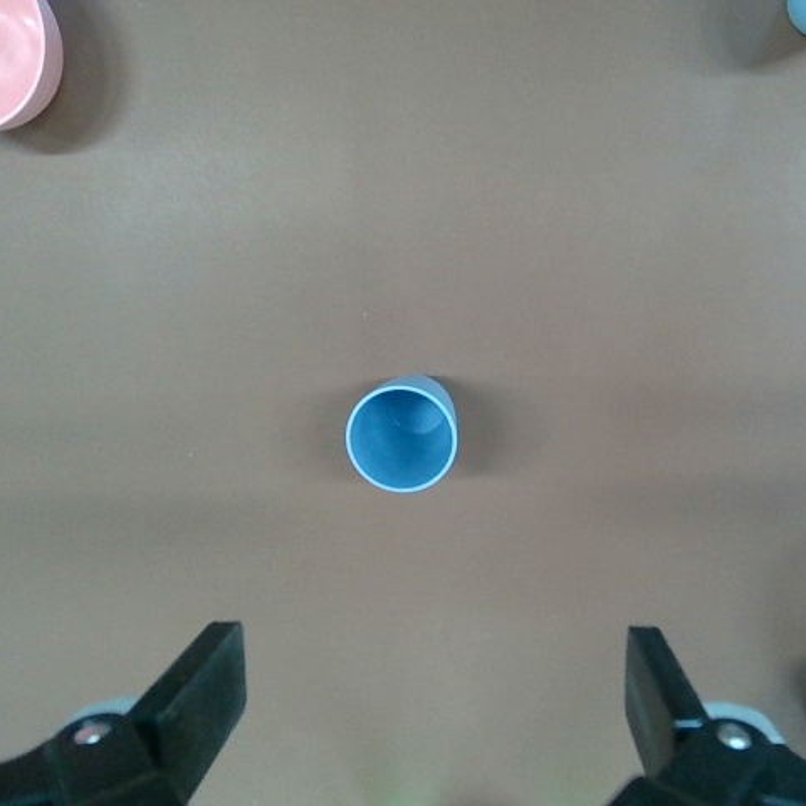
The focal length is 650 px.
Query: how far is the hand from the cup near x=403, y=423 at the finger tips
Measure in mm. Answer in JSON.
Result: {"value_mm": 403}
